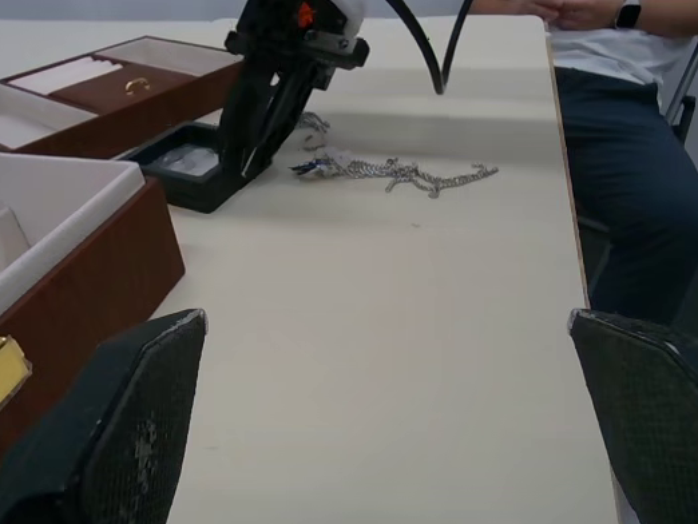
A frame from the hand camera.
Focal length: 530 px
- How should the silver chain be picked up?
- Gently, without tangling it
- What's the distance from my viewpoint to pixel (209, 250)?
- 26.2 cm.
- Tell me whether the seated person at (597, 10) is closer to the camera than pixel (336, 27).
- No.
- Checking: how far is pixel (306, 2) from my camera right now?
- 26.7 cm.
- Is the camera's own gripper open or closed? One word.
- Open
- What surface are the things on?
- A pale, off-white tabletop
